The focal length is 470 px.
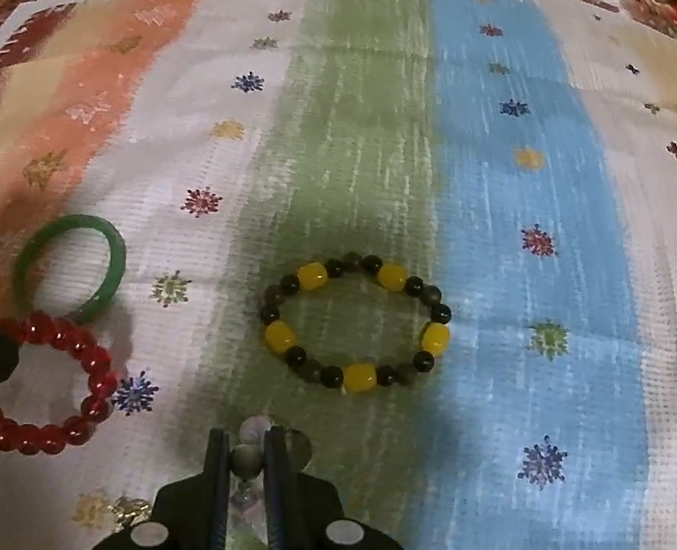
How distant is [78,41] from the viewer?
0.383 metres

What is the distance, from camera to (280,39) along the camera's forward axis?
0.350m

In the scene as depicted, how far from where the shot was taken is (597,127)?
29.5cm

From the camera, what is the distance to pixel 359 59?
0.330 m

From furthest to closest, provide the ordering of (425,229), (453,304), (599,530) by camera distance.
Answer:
(425,229), (453,304), (599,530)

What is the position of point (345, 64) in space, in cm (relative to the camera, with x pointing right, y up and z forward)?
(1.1, 15.8, 32.7)

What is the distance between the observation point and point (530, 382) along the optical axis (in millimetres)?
199

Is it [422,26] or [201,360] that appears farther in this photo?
[422,26]

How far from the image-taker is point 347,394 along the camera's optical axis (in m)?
0.197

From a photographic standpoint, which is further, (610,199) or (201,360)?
(610,199)

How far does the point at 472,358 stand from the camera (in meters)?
0.206

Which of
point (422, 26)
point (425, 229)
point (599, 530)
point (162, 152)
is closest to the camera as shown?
point (599, 530)

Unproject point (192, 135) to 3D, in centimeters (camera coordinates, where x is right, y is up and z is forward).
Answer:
(-9.2, 9.4, 28.8)

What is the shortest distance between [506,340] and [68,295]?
229 mm

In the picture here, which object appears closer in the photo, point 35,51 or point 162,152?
point 162,152

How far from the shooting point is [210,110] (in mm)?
301

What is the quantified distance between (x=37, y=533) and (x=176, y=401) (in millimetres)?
94

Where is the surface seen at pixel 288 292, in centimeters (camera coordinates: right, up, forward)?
(-2.4, -0.8, 22.1)

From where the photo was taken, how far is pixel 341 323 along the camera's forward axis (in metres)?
0.216

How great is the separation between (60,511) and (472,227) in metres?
0.251

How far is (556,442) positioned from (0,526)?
263mm

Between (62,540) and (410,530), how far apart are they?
152mm

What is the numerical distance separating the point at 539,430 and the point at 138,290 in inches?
8.16
